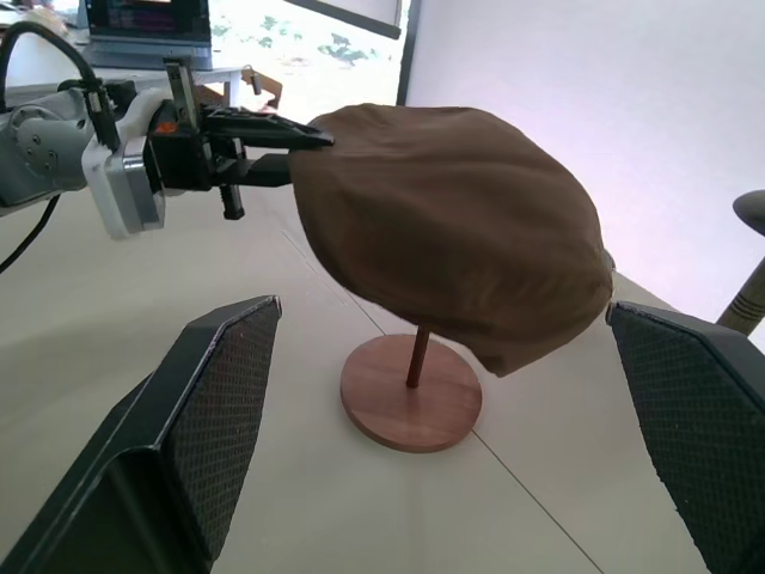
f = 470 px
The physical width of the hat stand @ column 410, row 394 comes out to 14.0 centimetres.
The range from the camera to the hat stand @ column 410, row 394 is 46.1 centimetres.
